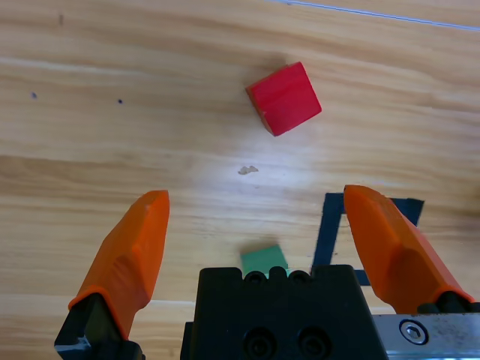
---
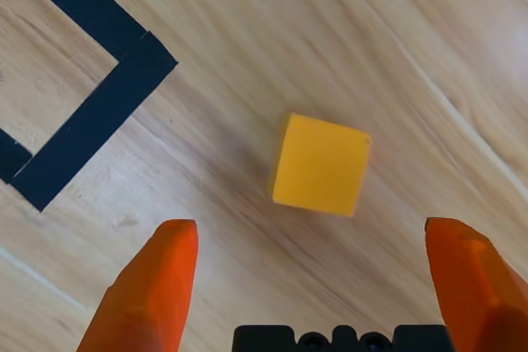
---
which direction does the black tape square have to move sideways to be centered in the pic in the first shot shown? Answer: left
